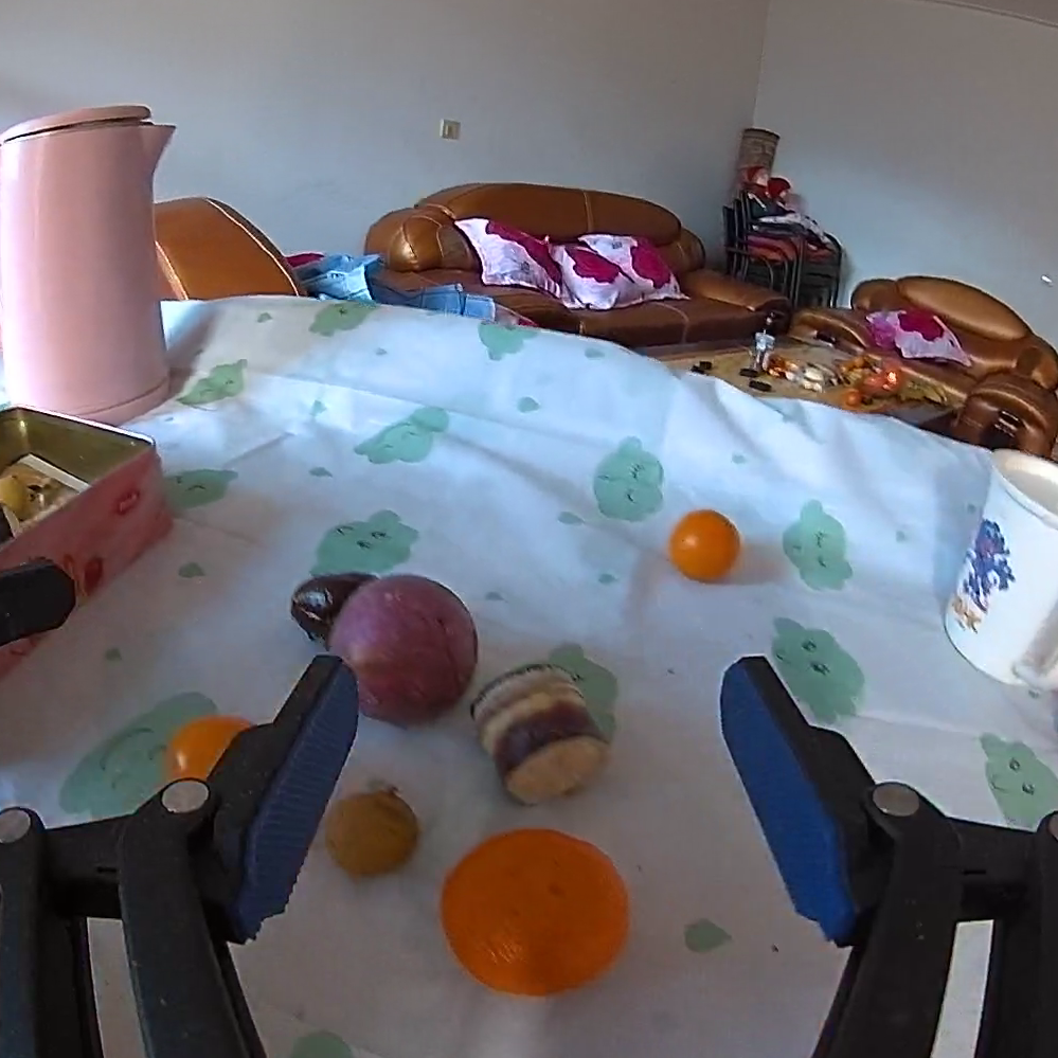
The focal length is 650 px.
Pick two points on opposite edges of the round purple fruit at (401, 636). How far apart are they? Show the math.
Actual size ≈ 5.1 cm
Edge pixels: (370, 578), (443, 713)
Apparent size = sqrt((443 - 370)^2 + (713 - 578)^2) = 153 px
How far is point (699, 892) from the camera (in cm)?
16.7
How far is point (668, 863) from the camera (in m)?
0.18
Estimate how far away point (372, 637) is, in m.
0.20
